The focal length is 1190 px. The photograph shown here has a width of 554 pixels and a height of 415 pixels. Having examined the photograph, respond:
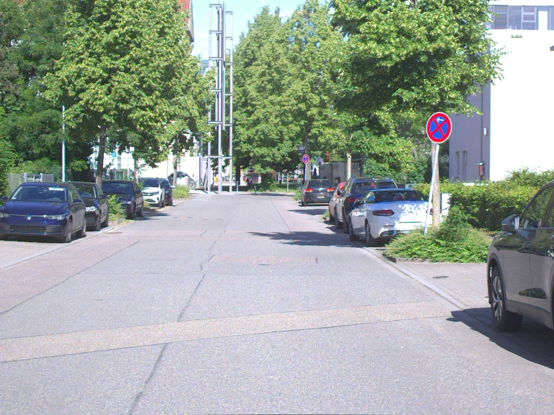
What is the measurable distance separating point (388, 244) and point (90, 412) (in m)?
21.5

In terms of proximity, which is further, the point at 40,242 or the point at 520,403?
the point at 40,242

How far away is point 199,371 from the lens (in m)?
9.65

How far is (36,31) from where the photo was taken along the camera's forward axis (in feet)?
189

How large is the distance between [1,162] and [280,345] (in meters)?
26.6

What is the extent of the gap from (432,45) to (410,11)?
2013mm

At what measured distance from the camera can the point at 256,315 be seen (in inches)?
546

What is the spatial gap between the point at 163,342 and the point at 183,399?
2.89m

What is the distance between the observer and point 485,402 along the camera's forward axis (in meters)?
8.49

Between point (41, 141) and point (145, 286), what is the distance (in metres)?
37.3

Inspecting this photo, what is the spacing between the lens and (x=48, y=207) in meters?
28.5

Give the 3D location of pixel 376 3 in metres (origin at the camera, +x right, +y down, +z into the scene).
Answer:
(2.01, -4.06, 23.80)

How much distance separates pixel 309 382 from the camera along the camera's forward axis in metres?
9.26

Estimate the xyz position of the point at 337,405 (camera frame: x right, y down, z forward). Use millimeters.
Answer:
(420, 1370, 8252)

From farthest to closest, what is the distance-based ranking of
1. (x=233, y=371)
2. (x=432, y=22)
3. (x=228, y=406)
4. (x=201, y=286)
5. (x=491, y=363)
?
1. (x=432, y=22)
2. (x=201, y=286)
3. (x=491, y=363)
4. (x=233, y=371)
5. (x=228, y=406)

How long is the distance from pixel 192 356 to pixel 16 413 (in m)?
2.75

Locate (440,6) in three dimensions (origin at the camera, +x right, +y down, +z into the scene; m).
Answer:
(3.28, -4.00, 23.70)

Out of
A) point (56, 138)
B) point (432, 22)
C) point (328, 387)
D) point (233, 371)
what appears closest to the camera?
point (328, 387)

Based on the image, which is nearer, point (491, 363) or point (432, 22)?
point (491, 363)

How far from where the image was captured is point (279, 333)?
12111 mm

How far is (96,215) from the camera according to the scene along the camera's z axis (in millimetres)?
31959

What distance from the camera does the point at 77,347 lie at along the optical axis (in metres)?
11.0
